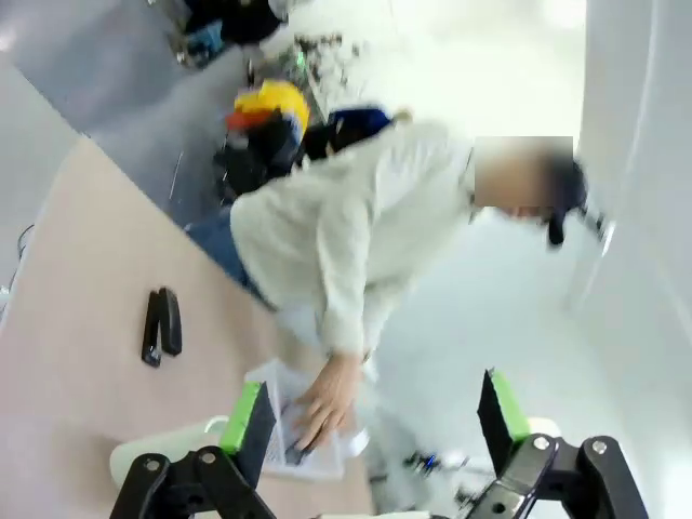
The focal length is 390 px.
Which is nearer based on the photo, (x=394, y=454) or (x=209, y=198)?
(x=394, y=454)

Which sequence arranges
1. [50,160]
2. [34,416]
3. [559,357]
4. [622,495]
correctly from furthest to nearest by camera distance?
1. [559,357]
2. [50,160]
3. [34,416]
4. [622,495]

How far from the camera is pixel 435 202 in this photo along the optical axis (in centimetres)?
87.2

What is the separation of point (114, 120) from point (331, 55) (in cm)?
250.1

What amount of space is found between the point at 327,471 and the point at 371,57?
3.761 m

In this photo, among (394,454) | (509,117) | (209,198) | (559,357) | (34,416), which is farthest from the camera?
(509,117)

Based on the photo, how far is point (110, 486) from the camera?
0.340 metres

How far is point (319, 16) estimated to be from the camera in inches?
129.16

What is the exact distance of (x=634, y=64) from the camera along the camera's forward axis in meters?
1.365

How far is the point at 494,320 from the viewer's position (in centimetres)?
325.3

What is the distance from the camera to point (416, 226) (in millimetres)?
898

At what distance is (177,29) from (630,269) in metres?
3.752

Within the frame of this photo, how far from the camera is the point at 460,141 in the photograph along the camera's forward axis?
844 mm

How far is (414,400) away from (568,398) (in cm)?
138.7

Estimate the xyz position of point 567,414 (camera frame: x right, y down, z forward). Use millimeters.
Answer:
(1855, 1249, 2760)

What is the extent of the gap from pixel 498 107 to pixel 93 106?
3404 mm

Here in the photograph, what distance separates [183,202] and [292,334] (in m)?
1.500

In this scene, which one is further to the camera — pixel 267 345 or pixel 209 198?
pixel 209 198

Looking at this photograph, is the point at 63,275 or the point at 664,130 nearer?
the point at 63,275

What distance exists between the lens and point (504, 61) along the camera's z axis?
3.236m

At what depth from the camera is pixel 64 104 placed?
4.480 ft

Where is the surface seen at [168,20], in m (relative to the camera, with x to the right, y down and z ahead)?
(-1.445, -1.998, 2.515)

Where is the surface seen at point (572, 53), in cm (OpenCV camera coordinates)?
(218.4, -204.3, 293.7)
